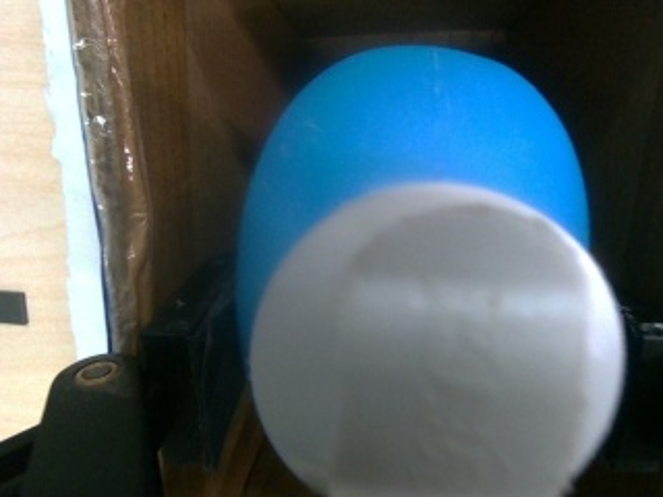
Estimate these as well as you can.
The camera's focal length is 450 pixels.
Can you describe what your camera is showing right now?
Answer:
A rounded blue object with a white, round end facing the camera fills the middle of the view, surrounded by dark brown, wood-like surfaces. On the left there is a light wood-grain surface, with a pale strip and some shiny clear plastic or tape along its edge. Black parts, probably from the gripper, show at the lower left and right.
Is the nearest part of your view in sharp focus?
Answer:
No, the white round end closest to the camera is blurry.
How far does the camera sit from the point near (164, 156) (centimetres)? Round it.
Answer:
8 cm
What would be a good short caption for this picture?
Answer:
Blue object with a white round end, seen up close
